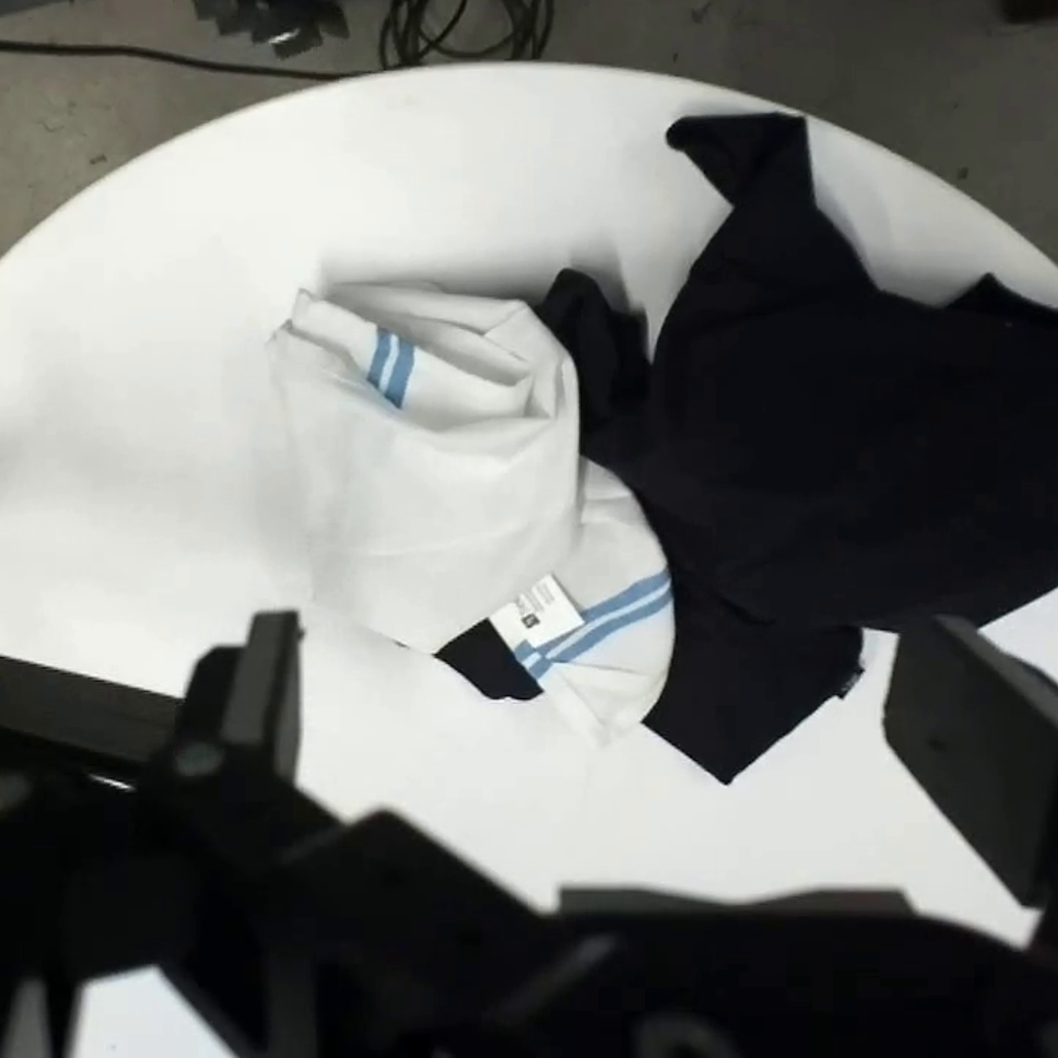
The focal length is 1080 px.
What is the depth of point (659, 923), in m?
0.095
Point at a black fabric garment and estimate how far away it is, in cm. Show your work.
Pixel: (892, 457)
Edges: (563, 275), (1006, 610)
Size in the image = √((1006 − 563)² + (610 − 275)²) = 555 px
Actual size ≈ 27.8 cm
Distance = focal length × actual size ÷ size in the image = 1080 × 27.8 ÷ 555 = 54.1 cm
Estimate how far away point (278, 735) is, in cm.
12.8
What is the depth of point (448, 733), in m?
0.738
